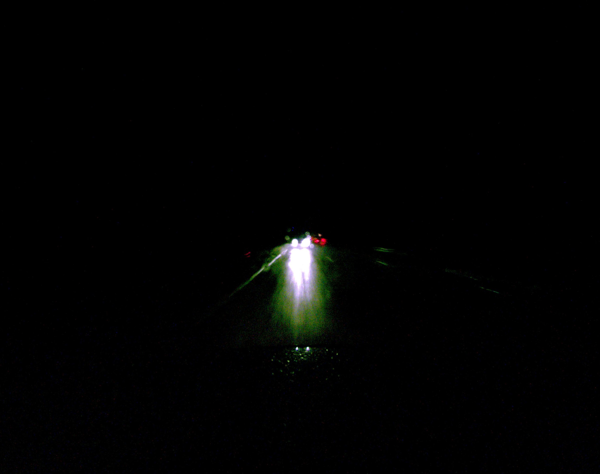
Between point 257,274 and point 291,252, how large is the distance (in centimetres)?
1441

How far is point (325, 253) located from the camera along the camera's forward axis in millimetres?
21318

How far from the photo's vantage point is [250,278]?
8.31 metres

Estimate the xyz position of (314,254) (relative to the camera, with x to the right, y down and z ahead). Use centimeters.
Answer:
(130, 145, 2066)

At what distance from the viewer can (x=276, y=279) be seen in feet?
28.2

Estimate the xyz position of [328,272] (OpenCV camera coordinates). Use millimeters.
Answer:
(1276, 1545, 9979)

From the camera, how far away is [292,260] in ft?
50.0

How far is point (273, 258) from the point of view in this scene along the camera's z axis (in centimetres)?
1522

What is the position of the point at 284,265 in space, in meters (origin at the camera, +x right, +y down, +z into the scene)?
(-0.98, 1.57, 12.46)

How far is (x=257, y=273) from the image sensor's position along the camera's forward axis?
31.1ft

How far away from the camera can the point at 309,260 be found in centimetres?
1495

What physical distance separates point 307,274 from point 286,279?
139 cm

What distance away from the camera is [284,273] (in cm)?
1004

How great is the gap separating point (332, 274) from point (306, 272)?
48.2 inches

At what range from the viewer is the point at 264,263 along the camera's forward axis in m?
11.9
